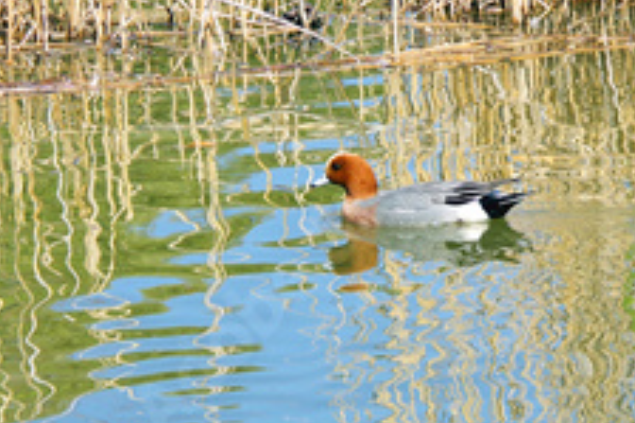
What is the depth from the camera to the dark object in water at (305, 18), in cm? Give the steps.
Edge pixels: (289, 7), (324, 28)
Real span across the line of sight: about 26.2 cm
Span in the image = sqrt((324 - 289)^2 + (28 - 7)^2) = 41 px
Focal length: about 3290 px
Depth = focal length * real span / span in the image = 3290 * 26.2 / 41 = 2102.4 cm
